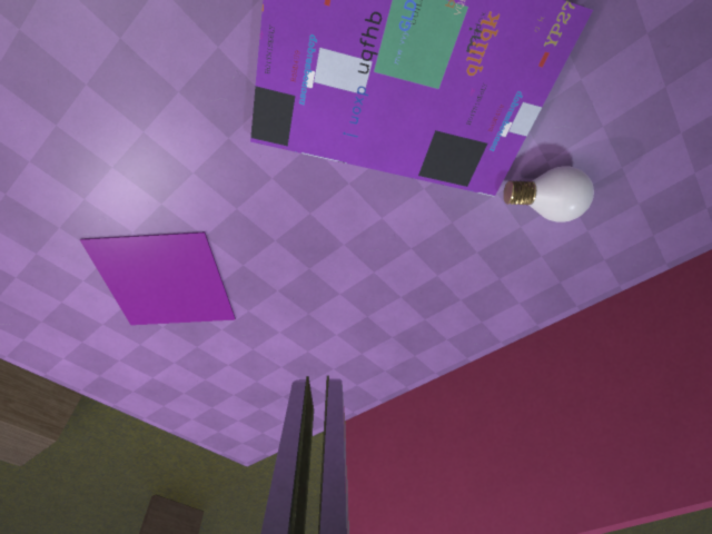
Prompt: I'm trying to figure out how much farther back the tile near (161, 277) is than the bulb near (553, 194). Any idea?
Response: 3.2 inches.

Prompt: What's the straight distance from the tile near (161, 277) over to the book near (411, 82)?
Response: 10.2 inches.

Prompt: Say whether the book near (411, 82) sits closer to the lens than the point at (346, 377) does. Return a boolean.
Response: True

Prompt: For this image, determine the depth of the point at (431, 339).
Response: 16.6 inches.

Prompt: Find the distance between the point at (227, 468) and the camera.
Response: 92.6 inches.

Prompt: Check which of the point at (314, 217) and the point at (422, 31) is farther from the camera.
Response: The point at (314, 217).

